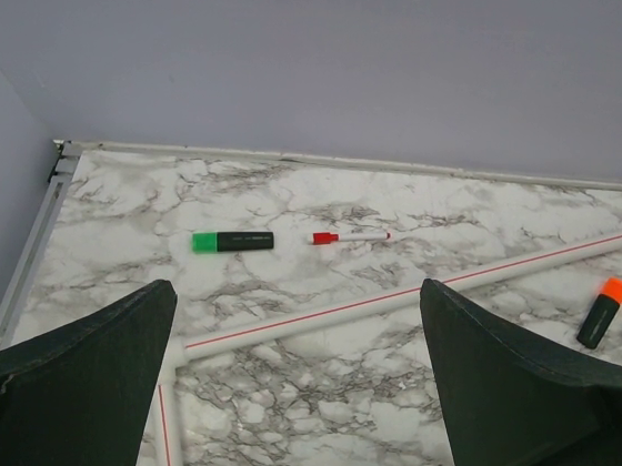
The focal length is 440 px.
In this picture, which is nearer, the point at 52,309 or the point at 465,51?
the point at 465,51

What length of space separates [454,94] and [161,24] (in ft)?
1.167

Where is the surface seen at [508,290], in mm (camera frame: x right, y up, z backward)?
(259, -75, -565)

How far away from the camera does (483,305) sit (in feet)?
1.815

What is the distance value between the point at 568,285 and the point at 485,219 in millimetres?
138

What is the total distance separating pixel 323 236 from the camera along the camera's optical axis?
22.78 inches

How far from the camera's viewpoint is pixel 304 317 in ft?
1.748

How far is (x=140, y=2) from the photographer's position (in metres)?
0.456

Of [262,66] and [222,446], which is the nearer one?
[222,446]

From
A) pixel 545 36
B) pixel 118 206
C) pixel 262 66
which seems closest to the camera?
pixel 545 36

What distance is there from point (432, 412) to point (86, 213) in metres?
0.509

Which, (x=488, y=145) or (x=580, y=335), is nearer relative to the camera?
(x=580, y=335)

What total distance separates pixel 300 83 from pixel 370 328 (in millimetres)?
316

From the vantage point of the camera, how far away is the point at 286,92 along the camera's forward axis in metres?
0.556

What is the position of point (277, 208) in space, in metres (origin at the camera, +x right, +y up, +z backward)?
(-0.047, 0.035, -0.607)

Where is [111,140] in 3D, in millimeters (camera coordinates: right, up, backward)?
(-300, 140, -656)

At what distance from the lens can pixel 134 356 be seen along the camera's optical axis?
11.7 centimetres

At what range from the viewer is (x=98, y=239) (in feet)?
1.875

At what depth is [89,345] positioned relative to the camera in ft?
0.310

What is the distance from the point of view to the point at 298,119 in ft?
1.956

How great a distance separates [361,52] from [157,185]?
331 millimetres

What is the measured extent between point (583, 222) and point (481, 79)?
276 millimetres

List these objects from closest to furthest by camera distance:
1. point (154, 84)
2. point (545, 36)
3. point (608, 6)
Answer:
point (608, 6) → point (545, 36) → point (154, 84)
